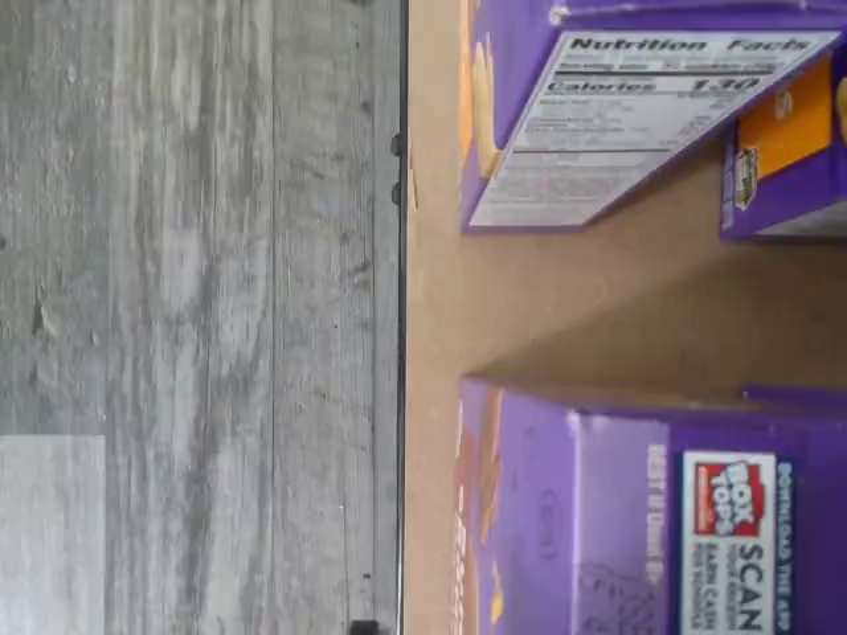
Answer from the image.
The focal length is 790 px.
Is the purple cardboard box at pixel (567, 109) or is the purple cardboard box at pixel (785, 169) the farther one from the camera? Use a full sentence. Out of the purple cardboard box at pixel (567, 109) and the purple cardboard box at pixel (785, 169), the one further from the camera is the purple cardboard box at pixel (785, 169).
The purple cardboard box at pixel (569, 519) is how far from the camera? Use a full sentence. The distance between the lens and the purple cardboard box at pixel (569, 519) is 11.0 cm.
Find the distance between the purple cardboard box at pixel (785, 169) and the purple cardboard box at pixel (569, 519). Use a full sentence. The direct distance between the purple cardboard box at pixel (785, 169) and the purple cardboard box at pixel (569, 519) works out to 19.0 cm.
